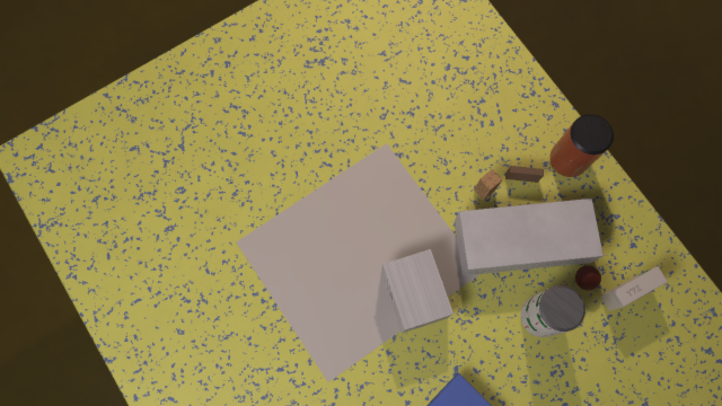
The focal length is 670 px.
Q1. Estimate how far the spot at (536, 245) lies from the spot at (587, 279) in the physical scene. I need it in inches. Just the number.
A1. 3.9

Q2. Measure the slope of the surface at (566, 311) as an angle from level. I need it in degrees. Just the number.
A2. 0

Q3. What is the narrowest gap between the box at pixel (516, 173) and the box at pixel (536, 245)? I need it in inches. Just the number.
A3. 2.0

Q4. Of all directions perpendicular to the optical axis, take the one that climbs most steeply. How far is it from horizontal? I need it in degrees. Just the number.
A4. 15

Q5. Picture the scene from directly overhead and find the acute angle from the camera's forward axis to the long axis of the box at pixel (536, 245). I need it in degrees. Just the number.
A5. 83

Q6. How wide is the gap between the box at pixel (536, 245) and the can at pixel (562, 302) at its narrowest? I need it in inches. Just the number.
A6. 1.7

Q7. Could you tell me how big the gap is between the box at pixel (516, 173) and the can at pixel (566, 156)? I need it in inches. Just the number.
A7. 1.1

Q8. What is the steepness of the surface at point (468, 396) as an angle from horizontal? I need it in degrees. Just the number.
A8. 0

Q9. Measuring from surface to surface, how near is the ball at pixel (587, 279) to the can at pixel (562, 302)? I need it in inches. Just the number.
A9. 1.7

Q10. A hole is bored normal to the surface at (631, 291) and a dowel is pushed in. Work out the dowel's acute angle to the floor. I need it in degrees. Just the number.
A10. 89

